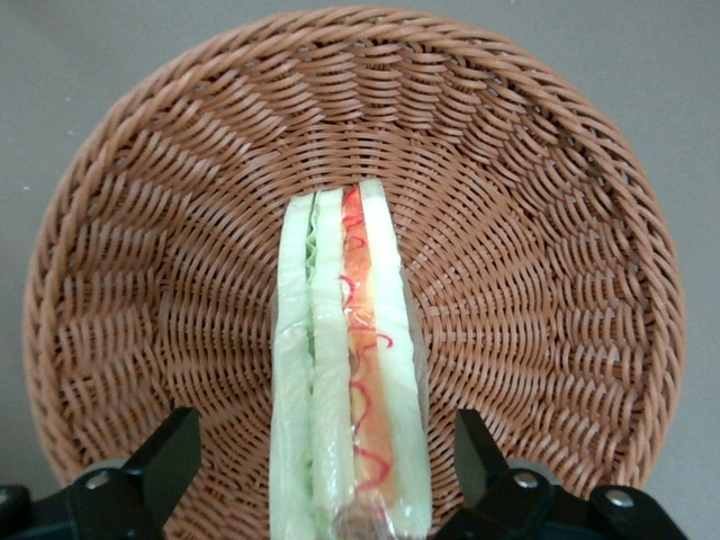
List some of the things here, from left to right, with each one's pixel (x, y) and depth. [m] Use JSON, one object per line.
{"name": "wrapped sandwich", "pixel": [349, 457], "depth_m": 0.129}
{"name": "brown wicker basket", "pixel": [537, 246], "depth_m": 0.235}

